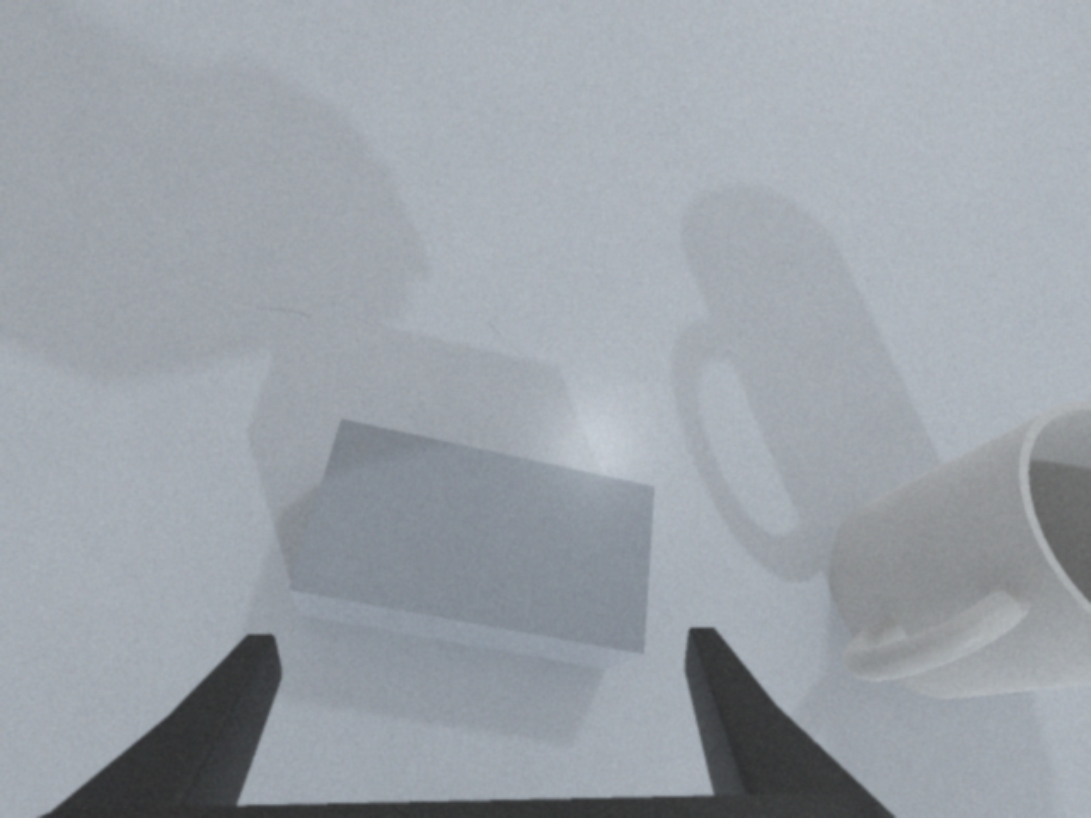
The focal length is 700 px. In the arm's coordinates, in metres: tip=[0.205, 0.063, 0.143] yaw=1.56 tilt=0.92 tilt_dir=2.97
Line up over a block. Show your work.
Block: at (478, 549)
Going straight down, the gripper lands at: (443, 688)
Offset right in the picture ≈ 0.005 m
Offset up in the picture ≈ 0.037 m
Picture right, in the arm's axes = (cos(yaw), sin(yaw)) = (cos(1.56), sin(1.56)) = (0.011, 1.000)
Picture up, in the arm's axes = (-sin(yaw), cos(yaw)) = (-1.000, 0.011)
Move = offset right · picture right + offset up · picture up = 0.005 · (0.011, 1.000) + 0.037 · (-1.000, 0.011) = (-0.037, 0.005) m
New position = tip + move = (0.205, 0.063) + (-0.037, 0.005) = (0.168, 0.068) m
Length of the move = √((-0.037)² + 0.005²) = 0.037 m
Already lined up (within 0.02 m)? 0.037 ≥ 0.02, so no
